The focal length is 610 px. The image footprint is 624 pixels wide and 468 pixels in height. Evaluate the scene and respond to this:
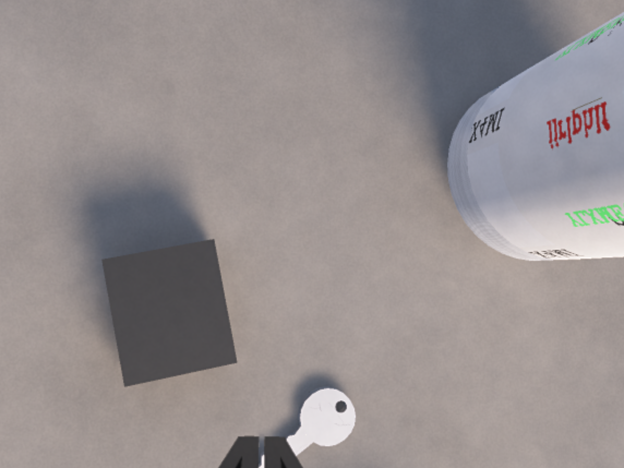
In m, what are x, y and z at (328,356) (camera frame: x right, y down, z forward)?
(0.005, 0.041, 0.207)

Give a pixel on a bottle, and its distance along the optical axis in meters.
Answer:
(606, 139), 0.144 meters

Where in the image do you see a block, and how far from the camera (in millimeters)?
(169, 312), 177 millimeters

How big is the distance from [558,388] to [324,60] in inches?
5.56

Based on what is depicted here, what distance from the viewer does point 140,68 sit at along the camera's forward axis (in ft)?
0.66

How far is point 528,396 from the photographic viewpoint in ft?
0.73

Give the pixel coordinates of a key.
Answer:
[320,421]

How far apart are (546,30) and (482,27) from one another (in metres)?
0.03

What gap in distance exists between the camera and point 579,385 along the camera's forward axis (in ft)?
0.74

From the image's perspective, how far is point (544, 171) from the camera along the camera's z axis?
0.550 feet

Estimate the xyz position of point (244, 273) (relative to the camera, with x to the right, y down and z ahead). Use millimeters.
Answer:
(-22, 13, 202)

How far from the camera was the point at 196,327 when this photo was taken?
0.586 feet

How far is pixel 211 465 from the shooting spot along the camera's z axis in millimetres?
196

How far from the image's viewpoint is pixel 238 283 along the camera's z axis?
20.2 cm

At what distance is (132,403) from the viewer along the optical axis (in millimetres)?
191
